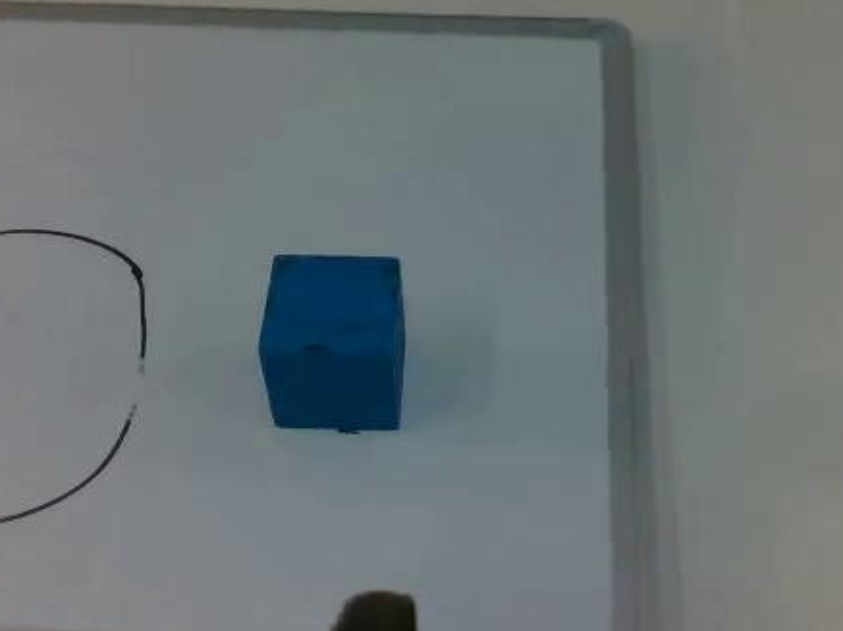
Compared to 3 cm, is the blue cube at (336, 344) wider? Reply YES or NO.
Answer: YES.
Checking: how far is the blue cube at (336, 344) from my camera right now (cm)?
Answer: Approx. 42.5 cm.
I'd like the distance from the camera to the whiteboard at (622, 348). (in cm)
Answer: Approx. 49.3 cm.
